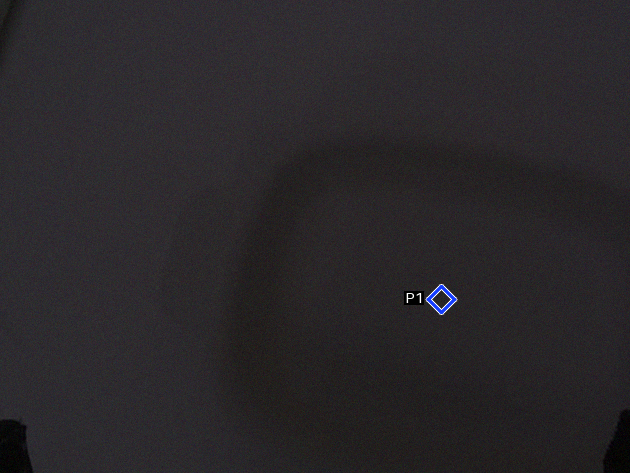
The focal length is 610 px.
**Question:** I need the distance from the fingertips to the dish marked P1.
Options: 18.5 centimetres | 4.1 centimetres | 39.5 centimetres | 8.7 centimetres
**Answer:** 18.5 centimetres

